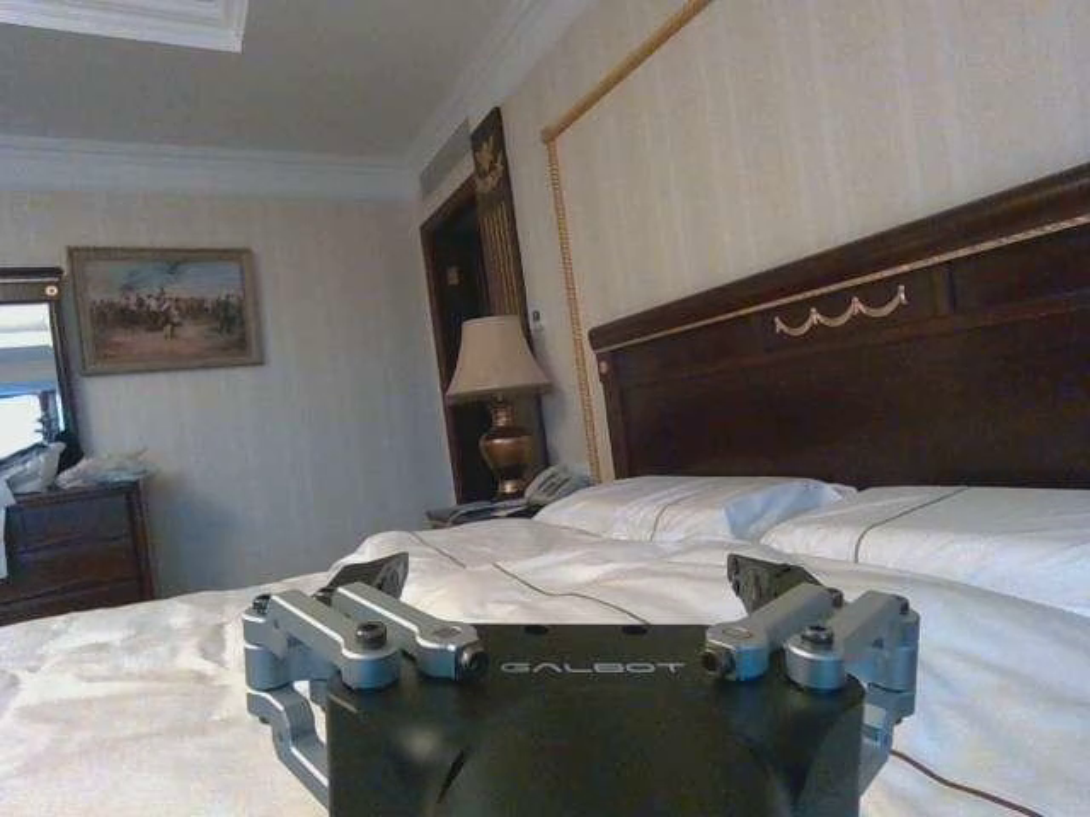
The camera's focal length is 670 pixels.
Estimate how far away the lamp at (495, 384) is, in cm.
268.5
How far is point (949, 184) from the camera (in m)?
1.301
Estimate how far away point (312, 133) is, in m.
3.433
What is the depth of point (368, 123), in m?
3.414
